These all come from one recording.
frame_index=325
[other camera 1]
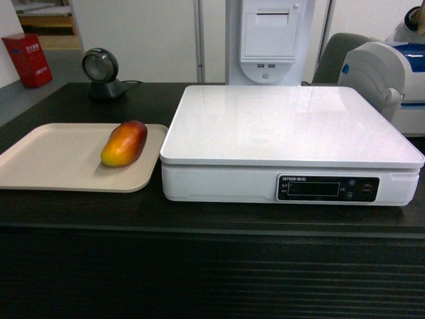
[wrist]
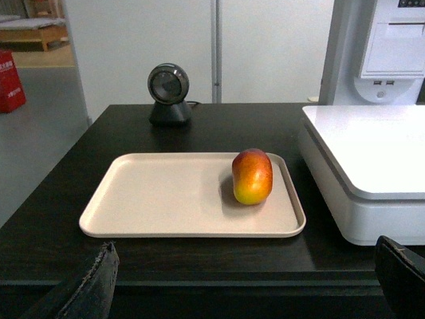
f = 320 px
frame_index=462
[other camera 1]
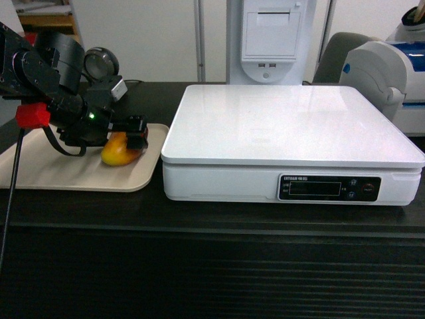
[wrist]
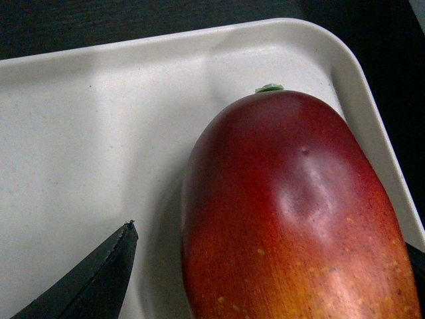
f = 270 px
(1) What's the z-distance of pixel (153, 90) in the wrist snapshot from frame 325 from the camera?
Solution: Looks like 0.726 m.
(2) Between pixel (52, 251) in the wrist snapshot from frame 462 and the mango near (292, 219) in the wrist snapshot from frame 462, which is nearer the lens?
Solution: The mango near (292, 219) in the wrist snapshot from frame 462 is nearer.
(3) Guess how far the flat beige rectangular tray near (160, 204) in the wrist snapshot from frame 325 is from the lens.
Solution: Estimated at 0.474 m.
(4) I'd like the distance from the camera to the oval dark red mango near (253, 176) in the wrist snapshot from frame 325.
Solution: It's 0.444 m away.
